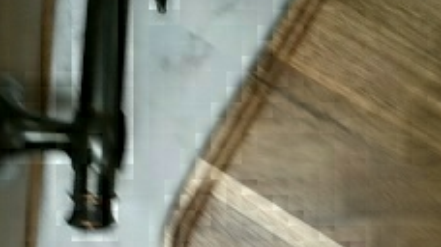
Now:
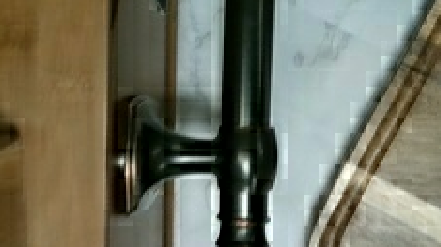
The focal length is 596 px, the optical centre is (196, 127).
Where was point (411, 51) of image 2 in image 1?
[259, 63]
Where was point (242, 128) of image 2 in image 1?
[97, 112]
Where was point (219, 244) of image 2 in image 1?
[66, 218]
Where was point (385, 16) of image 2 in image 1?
[243, 32]
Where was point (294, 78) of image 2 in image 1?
[160, 81]
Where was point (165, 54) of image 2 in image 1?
[37, 47]
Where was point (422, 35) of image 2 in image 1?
[270, 51]
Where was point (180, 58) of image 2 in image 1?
[56, 55]
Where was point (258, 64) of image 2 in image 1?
[113, 54]
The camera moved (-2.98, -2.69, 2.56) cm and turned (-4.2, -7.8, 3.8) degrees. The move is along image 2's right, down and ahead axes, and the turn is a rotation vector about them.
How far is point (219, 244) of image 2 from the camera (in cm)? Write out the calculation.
In image 1: (66, 218)
Lens distortion: small
Without the rotation = (66, 218) rotated by (4.2, 7.8, -3.8) degrees = (154, 178)
Parallax in y = 178 - 244 = -66 px
Pixels from centre = 178 - 127 = 51 px
Depth = (focal length * move down - pixels from centre * move ahead) / parallax = (596 * (-2.69) - 51 * 2.56) / (-66) = (-1603.24 - 130.56) / (-66) = -1733.8 / (-66) = 26.3 cm
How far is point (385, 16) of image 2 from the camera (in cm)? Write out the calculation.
In image 1: (243, 32)
Lens distortion: small
Without the rotation = (243, 32) rotated by (4.2, 7.8, -3.8) degrees = (319, -22)
Parallax in x = 319 - 385 = -66 px
Pixels from centre = 319 - 196 = 123 px
Depth = (focal length * move right - pixels from centre * move ahead) / parallax = (596 * (-2.98) - 123 * 2.56) / (-66) = (-1776.08 - 314.88) / (-66) = -2090.96 / (-66) = 31.7 cm
